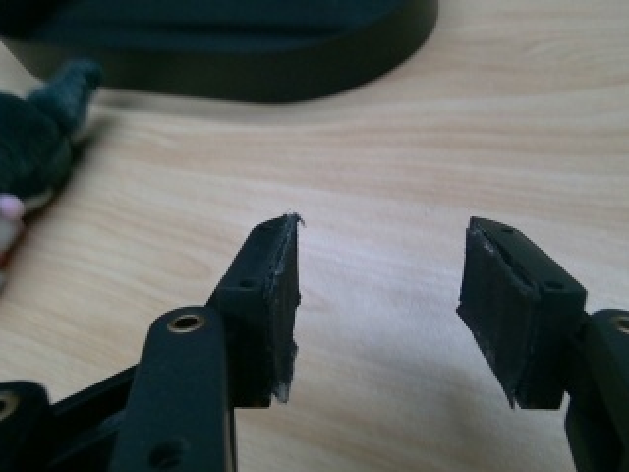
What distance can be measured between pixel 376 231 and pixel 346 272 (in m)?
0.020

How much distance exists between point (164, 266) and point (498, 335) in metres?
0.131

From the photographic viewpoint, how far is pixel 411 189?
0.166 meters

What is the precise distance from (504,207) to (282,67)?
0.381 feet

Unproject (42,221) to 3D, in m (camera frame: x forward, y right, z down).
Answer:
(0.205, -0.124, -0.007)

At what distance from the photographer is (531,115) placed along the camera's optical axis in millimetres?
174

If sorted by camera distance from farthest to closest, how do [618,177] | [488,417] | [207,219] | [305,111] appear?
[305,111] > [207,219] > [618,177] > [488,417]

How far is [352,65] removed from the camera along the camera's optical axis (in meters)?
0.199

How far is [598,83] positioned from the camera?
0.576 ft

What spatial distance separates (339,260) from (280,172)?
5.5cm

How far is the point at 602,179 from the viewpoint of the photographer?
0.486 ft

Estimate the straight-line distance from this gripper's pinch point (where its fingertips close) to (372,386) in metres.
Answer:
0.042

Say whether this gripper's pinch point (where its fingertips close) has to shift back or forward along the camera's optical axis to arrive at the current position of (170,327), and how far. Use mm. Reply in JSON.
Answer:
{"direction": "back", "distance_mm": 42}

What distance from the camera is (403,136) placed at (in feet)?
0.602

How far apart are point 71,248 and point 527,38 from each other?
0.234 metres

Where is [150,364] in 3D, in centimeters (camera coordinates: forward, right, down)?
(6.2, -2.3, 1.8)

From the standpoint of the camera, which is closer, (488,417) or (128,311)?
(488,417)

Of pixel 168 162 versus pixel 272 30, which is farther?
pixel 272 30

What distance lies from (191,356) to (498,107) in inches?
6.70

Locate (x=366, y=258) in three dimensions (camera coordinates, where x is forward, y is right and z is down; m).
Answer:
(0.153, 0.019, 0.008)

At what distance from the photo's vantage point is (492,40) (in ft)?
0.684

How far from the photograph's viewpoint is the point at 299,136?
19.8cm

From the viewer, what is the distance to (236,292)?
0.240ft

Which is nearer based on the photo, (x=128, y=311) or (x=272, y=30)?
(x=128, y=311)

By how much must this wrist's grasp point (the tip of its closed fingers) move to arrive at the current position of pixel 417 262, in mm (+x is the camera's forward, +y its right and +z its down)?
(36, 19, 3)

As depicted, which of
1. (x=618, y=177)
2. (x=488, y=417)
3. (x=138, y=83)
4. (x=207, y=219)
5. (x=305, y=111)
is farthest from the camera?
(x=138, y=83)

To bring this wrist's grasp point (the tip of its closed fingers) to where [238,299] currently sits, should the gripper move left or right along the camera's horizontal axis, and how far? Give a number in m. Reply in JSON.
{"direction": "left", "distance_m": 0.030}
